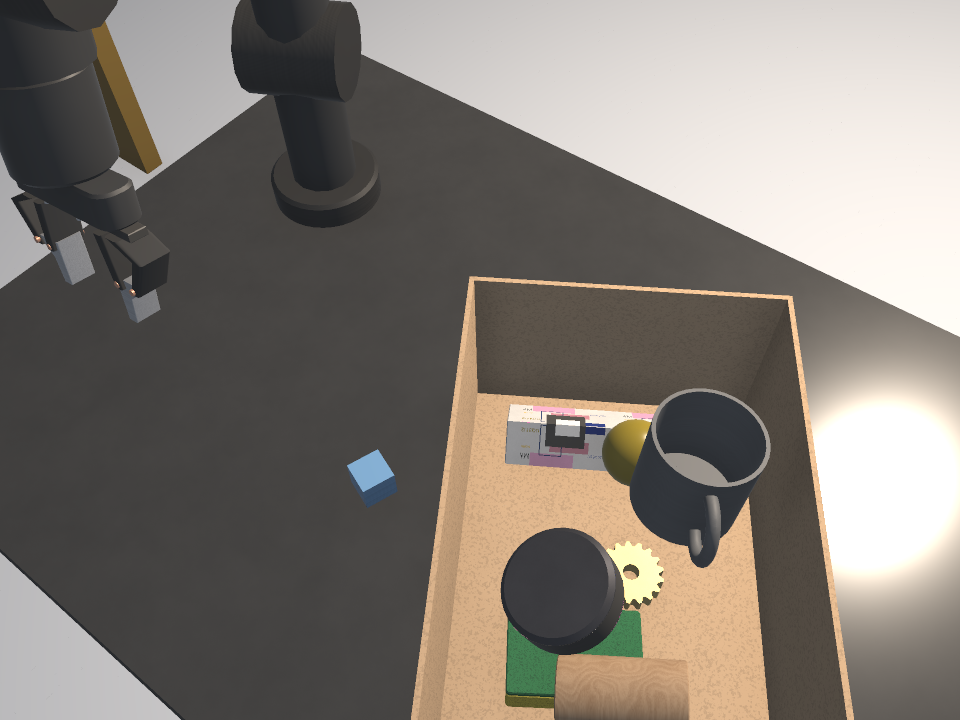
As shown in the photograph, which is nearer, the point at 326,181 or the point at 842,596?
the point at 842,596

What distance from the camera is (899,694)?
689 mm

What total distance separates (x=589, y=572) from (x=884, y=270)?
1425 mm

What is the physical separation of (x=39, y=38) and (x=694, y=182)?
5.465ft

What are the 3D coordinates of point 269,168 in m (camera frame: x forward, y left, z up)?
(1.052, 0.251, 0.229)

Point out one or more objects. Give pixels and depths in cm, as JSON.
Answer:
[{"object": "can", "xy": [562, 591], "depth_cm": 61.8}, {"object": "block", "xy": [372, 478], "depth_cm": 77.2}]

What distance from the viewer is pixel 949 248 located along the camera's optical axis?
1.819m

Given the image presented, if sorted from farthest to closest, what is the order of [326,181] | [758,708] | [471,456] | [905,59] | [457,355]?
[905,59] > [326,181] > [457,355] > [471,456] > [758,708]

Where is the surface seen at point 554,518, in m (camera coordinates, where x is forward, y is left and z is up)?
(0.778, -0.066, -0.140)

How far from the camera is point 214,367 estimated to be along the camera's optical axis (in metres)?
0.883

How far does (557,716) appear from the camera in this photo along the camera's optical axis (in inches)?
23.61

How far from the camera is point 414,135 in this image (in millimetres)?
1082

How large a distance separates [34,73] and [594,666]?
500mm

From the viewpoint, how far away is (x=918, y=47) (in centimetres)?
221.5

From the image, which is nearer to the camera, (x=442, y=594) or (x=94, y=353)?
(x=442, y=594)

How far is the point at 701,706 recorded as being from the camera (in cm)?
68.3

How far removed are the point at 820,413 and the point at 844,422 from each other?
0.075 feet

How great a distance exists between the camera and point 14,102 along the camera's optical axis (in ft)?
1.533
